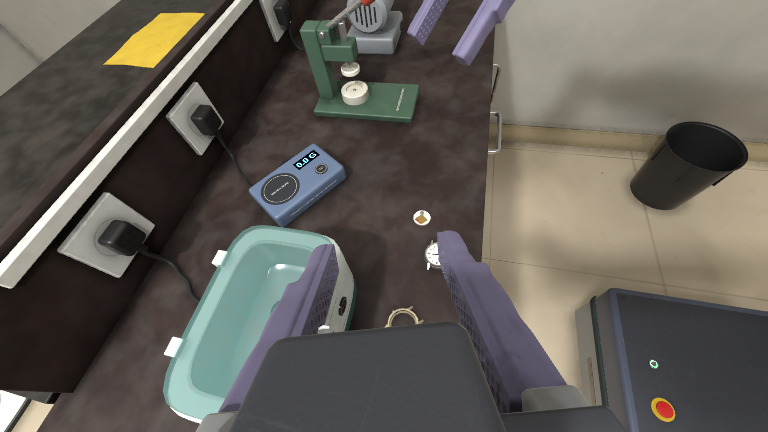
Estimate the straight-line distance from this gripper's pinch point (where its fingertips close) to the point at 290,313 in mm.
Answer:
70

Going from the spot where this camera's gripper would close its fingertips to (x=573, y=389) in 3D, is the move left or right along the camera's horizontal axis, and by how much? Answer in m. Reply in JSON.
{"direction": "right", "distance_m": 0.040}

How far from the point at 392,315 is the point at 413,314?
0.027 m

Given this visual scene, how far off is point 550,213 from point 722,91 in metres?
0.724

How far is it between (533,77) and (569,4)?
0.269 m

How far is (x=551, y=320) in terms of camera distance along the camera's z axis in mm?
1092

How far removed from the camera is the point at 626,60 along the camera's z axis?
1129mm

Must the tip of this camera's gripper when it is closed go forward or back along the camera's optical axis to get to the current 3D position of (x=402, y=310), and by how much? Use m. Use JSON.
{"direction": "forward", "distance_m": 0.232}

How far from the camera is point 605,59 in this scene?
3.742ft

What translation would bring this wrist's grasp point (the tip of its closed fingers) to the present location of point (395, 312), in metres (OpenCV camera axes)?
(0.013, 0.104, 0.231)

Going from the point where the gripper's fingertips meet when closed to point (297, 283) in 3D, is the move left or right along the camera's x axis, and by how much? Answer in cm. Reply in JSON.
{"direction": "left", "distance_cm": 3.7}

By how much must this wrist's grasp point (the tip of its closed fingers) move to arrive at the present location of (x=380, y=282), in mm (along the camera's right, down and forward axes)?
(-6, 72, 261)

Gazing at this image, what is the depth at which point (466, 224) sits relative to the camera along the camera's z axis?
0.463 meters

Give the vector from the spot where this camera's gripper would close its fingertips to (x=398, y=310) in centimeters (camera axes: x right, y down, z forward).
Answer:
(1.7, 10.1, 23.1)

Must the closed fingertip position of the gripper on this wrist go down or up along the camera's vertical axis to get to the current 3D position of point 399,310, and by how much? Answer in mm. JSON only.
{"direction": "down", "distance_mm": 101}

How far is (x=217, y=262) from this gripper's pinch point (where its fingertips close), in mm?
239

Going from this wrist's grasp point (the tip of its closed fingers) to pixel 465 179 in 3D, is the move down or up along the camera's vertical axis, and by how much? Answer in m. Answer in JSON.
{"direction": "up", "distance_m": 0.078}

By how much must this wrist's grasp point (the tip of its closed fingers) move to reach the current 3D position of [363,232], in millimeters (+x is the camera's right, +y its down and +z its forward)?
(-33, 6, 305)

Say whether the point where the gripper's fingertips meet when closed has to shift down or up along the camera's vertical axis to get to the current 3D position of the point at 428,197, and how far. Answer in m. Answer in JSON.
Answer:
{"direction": "up", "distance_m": 0.049}

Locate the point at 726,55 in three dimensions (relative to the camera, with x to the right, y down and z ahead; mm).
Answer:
(1151, -539, 1051)
